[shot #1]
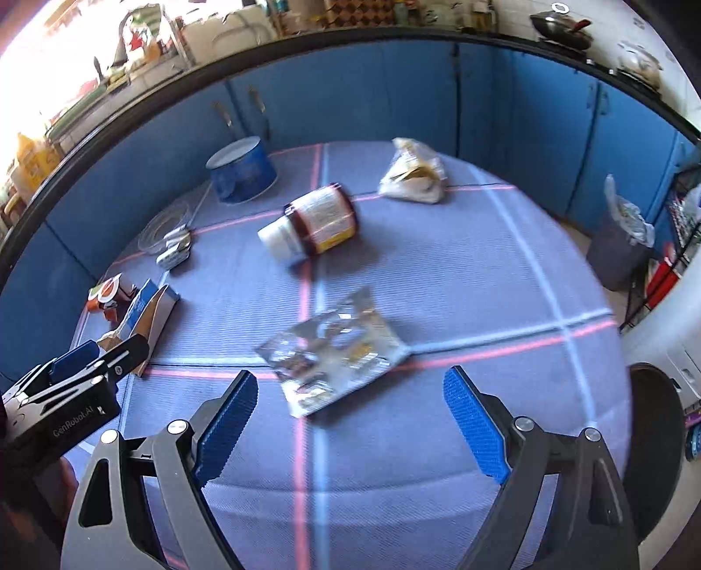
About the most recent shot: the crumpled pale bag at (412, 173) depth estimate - 21.3 centimeters
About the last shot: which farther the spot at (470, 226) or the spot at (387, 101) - The spot at (387, 101)
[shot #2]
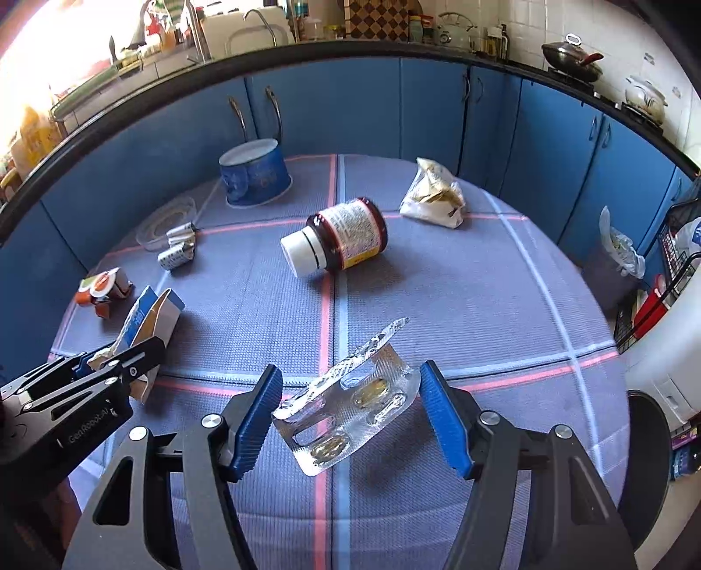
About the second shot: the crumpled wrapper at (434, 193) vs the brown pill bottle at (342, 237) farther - The crumpled wrapper
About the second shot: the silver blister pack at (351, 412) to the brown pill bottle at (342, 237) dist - 10.6 centimeters
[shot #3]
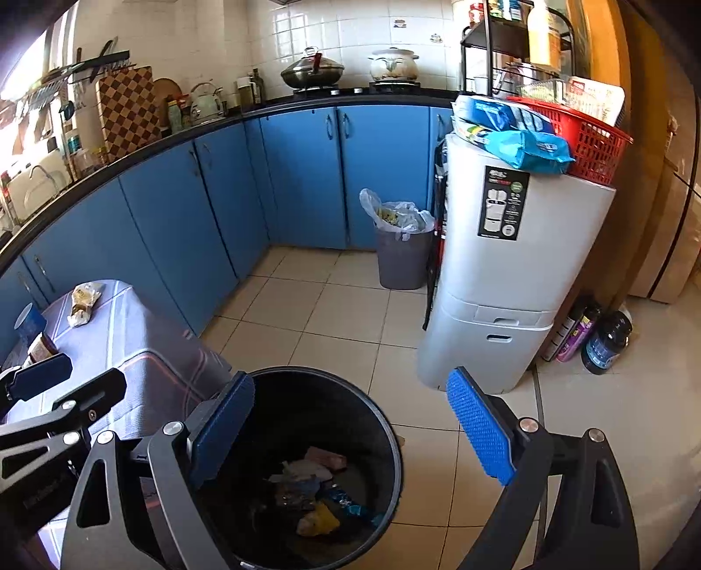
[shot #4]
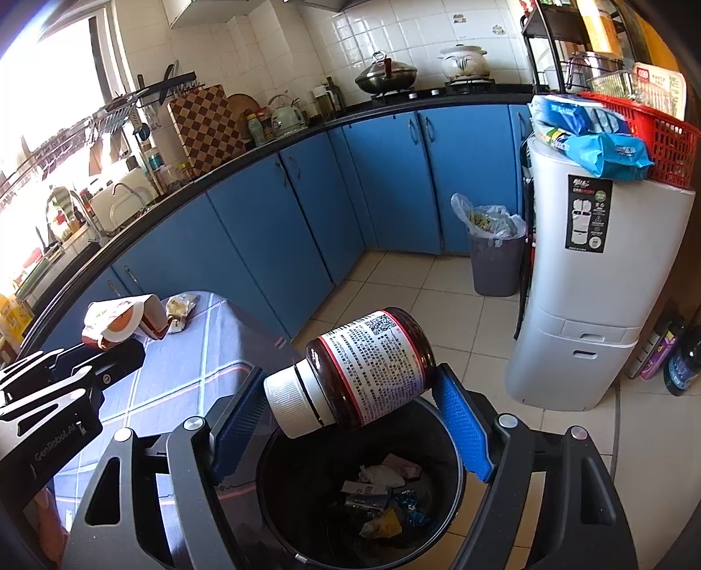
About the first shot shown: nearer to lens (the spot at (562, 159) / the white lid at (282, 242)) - The white lid at (282, 242)
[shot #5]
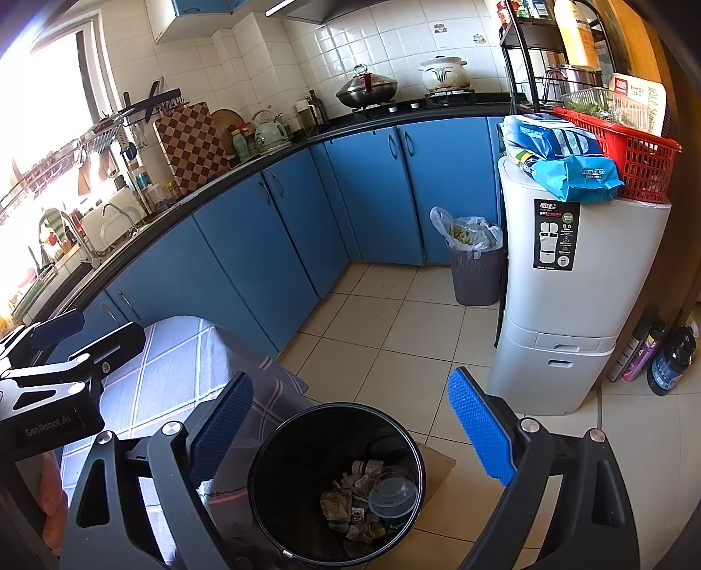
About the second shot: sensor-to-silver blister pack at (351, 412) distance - 11.5 centimeters
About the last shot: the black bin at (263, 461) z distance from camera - 30.4 centimeters
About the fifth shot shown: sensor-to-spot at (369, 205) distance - 126.4 centimeters
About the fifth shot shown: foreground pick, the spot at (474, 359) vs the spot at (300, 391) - The spot at (300, 391)
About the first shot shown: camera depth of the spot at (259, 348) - 14.0 centimeters
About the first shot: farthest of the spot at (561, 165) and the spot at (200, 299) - The spot at (561, 165)
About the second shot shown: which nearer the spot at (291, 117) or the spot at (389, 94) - The spot at (291, 117)
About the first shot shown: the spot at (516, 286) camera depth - 16.1 centimeters
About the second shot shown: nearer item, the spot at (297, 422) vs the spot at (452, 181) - The spot at (297, 422)
